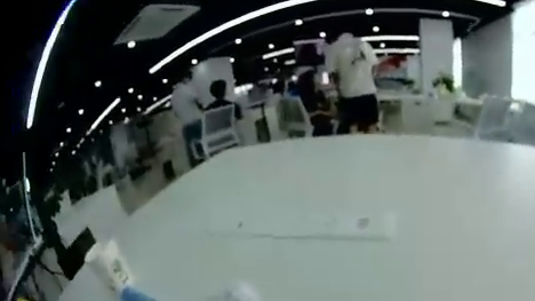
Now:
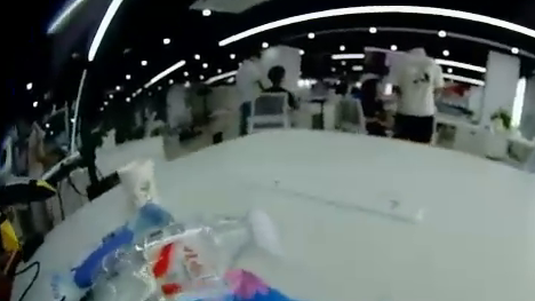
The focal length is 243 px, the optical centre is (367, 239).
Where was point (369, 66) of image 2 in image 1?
[302, 59]
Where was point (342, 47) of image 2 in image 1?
[271, 45]
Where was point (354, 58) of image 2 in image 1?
[285, 54]
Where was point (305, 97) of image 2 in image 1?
[245, 105]
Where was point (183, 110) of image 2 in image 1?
[128, 147]
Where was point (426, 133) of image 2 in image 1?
[373, 115]
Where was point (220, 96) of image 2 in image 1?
[160, 124]
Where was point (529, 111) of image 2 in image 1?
[469, 69]
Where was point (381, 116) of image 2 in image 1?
[324, 107]
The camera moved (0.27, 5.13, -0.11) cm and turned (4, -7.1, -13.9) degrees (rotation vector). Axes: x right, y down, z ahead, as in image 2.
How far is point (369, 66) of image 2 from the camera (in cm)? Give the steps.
In image 1: (302, 59)
Lens distortion: too large to triangulate
Depth by eye ≈ 248.1 cm
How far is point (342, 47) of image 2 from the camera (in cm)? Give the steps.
In image 1: (271, 45)
Lens distortion: too large to triangulate
Depth by eye ≈ 420.5 cm
